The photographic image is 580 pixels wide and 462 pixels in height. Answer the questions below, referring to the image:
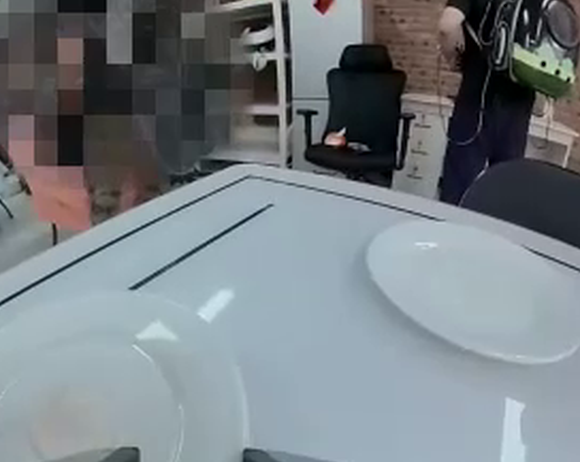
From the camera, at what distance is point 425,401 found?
0.470 feet

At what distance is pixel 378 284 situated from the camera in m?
0.21

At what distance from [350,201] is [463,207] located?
44.1 centimetres

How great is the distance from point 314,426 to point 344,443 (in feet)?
0.05

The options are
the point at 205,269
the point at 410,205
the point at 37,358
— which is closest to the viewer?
the point at 37,358

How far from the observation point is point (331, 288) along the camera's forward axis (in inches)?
8.59

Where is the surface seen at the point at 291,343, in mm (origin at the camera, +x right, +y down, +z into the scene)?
(2, 61, 171)

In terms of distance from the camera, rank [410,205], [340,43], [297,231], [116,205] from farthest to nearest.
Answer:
[340,43] > [116,205] > [410,205] > [297,231]

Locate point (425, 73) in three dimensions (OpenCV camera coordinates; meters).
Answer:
(1.119, -1.265, 2.599)

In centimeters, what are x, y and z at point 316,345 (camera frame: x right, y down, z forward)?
(1.6, 6.1, 17.1)

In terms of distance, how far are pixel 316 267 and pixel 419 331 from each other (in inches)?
3.31

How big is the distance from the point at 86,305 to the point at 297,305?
124 millimetres

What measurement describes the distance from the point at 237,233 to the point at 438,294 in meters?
0.17

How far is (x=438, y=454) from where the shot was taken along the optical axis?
0.12 meters

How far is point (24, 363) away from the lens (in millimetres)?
109

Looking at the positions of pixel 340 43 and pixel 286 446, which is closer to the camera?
pixel 286 446

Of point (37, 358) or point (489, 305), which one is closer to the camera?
point (37, 358)

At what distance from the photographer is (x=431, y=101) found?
2235 mm

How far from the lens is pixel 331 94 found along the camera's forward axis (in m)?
2.21

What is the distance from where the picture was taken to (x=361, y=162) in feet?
5.96

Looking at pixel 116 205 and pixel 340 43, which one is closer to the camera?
pixel 116 205

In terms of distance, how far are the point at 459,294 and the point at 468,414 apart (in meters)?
0.10

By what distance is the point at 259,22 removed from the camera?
2.71 m
